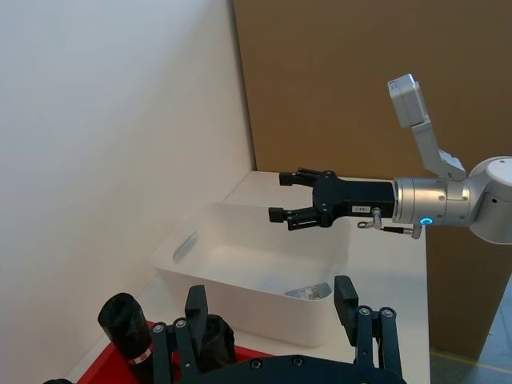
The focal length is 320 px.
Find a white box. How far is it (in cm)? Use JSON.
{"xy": [246, 258], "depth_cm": 64.5}
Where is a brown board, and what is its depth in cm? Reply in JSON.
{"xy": [321, 59], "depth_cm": 79.5}
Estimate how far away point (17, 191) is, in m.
0.391
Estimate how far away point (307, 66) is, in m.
0.816
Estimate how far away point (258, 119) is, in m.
0.940
